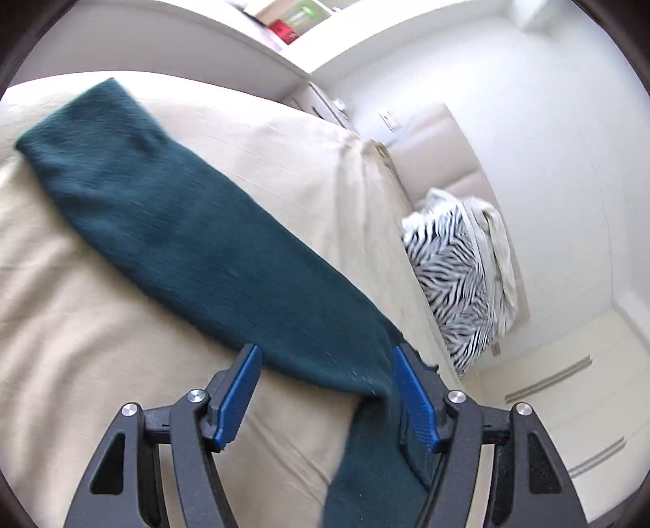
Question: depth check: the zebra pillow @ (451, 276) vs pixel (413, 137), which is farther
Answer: pixel (413, 137)

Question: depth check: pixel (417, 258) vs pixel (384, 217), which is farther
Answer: pixel (417, 258)

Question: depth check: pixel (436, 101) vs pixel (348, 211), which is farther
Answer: pixel (436, 101)

